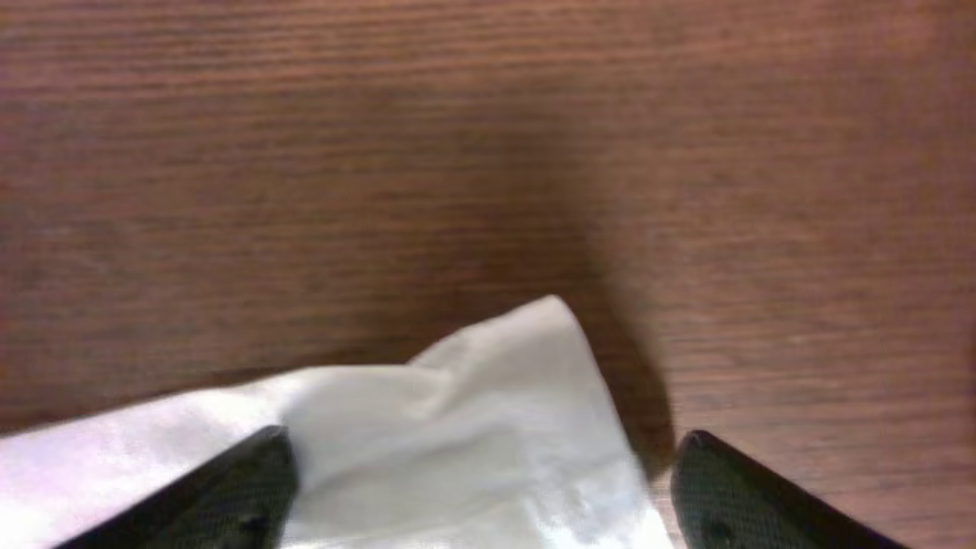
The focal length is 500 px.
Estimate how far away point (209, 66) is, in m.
0.099
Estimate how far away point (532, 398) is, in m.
0.100
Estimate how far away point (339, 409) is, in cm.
9.9
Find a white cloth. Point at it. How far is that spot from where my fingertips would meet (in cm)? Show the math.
Where the fingertips would meet: at (482, 454), depth ≈ 9.5 cm
White cloth: at (462, 450), depth ≈ 10.0 cm
Ahead = object depth - fingertip depth = 10.0 - 9.5 = 0.5 cm
Right of the fingertips ≈ -0.4 cm
Down from the fingertips ≈ 0.1 cm
Total distance = √(ahead² + right² + down²) = √(0.5² + (-0.4)² + 0.1²) = 0.6 cm
